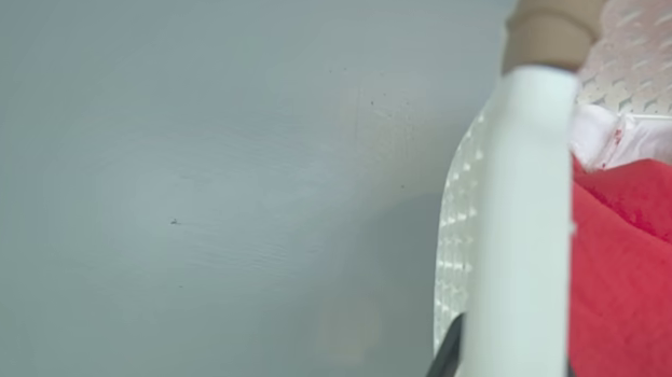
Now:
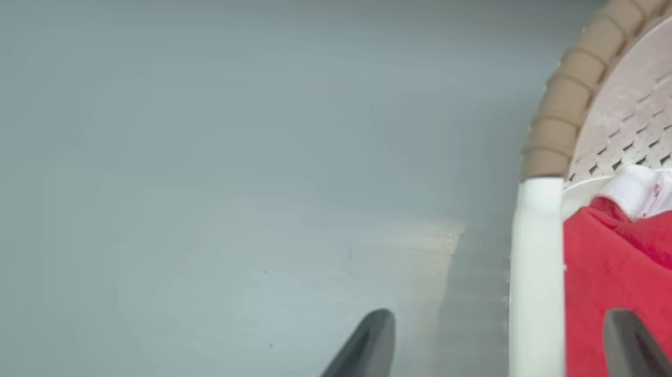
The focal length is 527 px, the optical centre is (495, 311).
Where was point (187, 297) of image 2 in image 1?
[125, 1]
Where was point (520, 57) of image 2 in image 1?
out of view
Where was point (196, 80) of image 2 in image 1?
out of view
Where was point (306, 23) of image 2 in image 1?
out of view
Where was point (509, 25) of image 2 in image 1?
out of view
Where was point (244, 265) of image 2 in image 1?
out of view
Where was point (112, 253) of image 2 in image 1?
out of view
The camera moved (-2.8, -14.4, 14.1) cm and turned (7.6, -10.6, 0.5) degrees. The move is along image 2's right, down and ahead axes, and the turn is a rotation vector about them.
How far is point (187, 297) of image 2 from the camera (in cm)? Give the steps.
Match in image 1: (125, 1)
Lens distortion: too large to triangulate
Estimated depth ≈ 24.3 cm
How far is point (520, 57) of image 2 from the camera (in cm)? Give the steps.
Match in image 1: out of view, so can't triangulate
Estimated depth ≈ 26.8 cm
